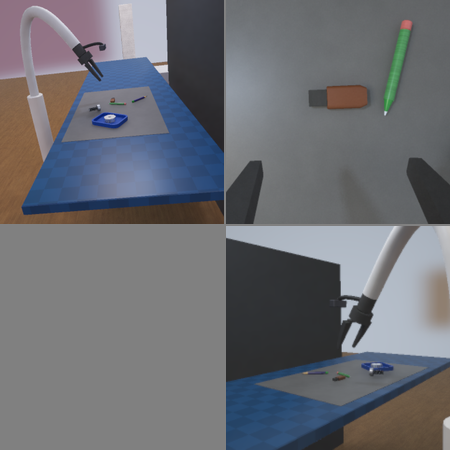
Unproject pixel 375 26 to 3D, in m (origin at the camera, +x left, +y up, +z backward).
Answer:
(-0.036, 0.082, -0.259)

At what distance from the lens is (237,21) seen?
24.8cm

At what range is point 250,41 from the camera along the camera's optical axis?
24.9 cm

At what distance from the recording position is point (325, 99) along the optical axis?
243 mm

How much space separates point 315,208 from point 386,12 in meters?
0.199

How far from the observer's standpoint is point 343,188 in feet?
0.825

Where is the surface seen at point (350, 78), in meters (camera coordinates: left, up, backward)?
(-0.011, 0.032, -0.255)

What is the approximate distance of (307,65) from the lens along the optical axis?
252mm

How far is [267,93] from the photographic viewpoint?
24.8 cm

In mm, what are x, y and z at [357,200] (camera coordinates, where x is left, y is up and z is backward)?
(-18, -83, -252)

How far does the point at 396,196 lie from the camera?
0.837ft

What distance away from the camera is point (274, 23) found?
9.88 inches

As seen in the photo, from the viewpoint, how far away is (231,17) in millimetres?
248
